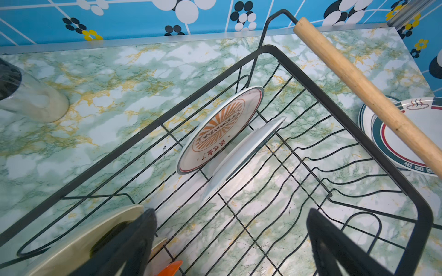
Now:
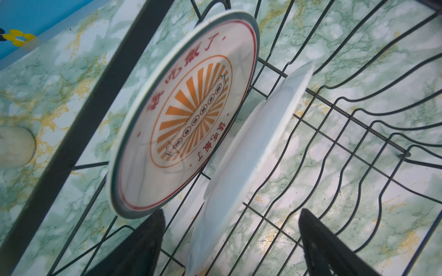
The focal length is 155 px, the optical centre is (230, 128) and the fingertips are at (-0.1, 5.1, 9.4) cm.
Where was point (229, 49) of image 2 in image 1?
[248, 98]
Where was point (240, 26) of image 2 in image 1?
[258, 92]
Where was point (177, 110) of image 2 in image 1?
[212, 121]
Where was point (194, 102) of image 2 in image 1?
[221, 119]
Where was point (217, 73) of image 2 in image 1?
[238, 108]
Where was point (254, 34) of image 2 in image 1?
[261, 97]
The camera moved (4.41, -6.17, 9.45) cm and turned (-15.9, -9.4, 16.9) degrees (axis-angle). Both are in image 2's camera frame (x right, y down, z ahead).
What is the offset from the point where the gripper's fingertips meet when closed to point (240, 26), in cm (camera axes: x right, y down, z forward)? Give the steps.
Match in image 1: (258, 92)
Lens distortion: small
Corrected for the turn = (258, 92) rotated by (15.9, 9.4, -16.9) degrees = (269, 28)
Parallax in x = 269 - 240 = 29 px
Pixels from centre = 269 - 230 = 39 px
Depth = (focal length * move right - pixels from centre * move ahead) / parallax = (155 * 4.41 - 39 * 9.45) / 29 = (683.55 - 368.55) / 29 = 315 / 29 = 10.9 cm
Right of the camera: about 0.7 cm
Down from the camera: about -6.7 cm
Offset = (right, down, depth) - fingertips = (0.7, -6.7, 10.9) - (-0.1, 5.1, 9.4) = (0.8, -11.8, 1.5) cm
Would the fingertips close on that exact spot? no
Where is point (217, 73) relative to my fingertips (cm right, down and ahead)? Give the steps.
Match in image 1: (238, 108)
Lens distortion: small
Corrected for the turn = (238, 108) rotated by (15.9, 9.4, -16.9) degrees = (252, 55)
Parallax in x = 252 - 217 = 35 px
Pixels from centre = 252 - 230 = 22 px
Depth = (focal length * move right - pixels from centre * move ahead) / parallax = (155 * 4.41 - 22 * 9.45) / 35 = (683.55 - 207.9) / 35 = 475.65 / 35 = 13.6 cm
Right of the camera: about -1.1 cm
Down from the camera: about -4.5 cm
Offset = (right, down, depth) - fingertips = (-1.1, -4.5, 13.6) - (-0.1, 5.1, 9.4) = (-1.0, -9.6, 4.2) cm
Would the fingertips close on that exact spot? no
